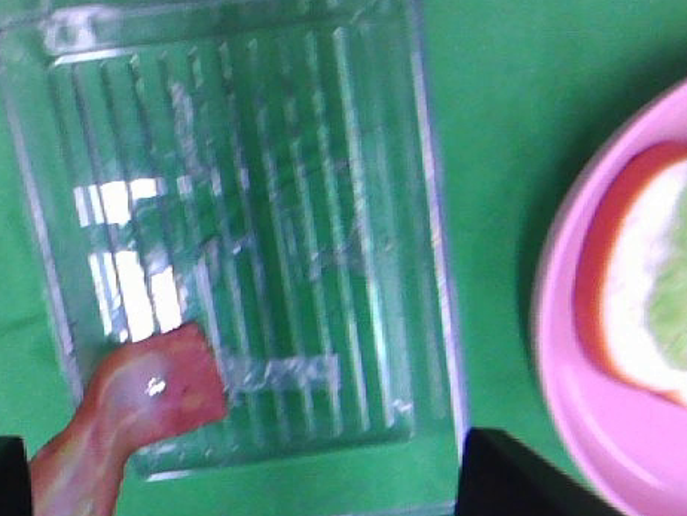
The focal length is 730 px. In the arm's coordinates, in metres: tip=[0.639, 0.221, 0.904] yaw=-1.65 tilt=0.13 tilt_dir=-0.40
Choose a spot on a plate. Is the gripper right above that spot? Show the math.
Plate: at (647, 451)
Where the gripper would land: (217, 267)
Offset right in the image ≈ 0.171 m
Offset up in the image ≈ -0.069 m
Image right, in the arm's axes = (cos(yaw), sin(yaw)) = (cos(-1.65), sin(-1.65)) = (-0.079, -0.997)
Image up, in the arm's axes = (-sin(yaw), cos(yaw)) = (0.997, -0.079)
Move = offset right × image right + offset up × image up = 0.171 × (-0.079, -0.997) + (-0.069) × (0.997, -0.079) = (-0.082, -0.165) m
Goal = tip + move = (0.639, 0.221) + (-0.082, -0.165) = (0.557, 0.056) m
Length of the move = √((-0.082)² + (-0.165)²) = 0.184 m
Lined up (within 0.02 m)? 0.184 ≥ 0.02, so no
